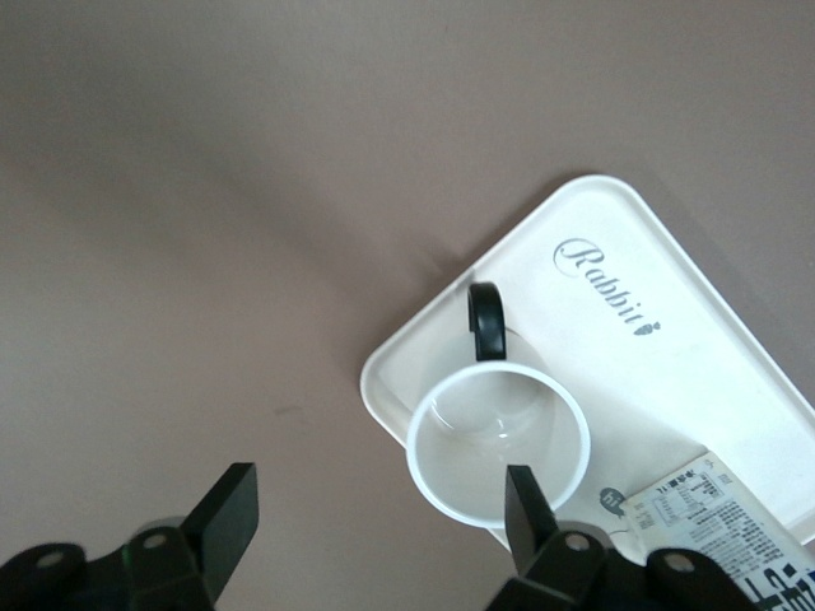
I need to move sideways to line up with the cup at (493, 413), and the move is 66mm right.
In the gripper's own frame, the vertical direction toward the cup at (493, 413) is down.
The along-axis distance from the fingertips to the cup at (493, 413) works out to 174mm.
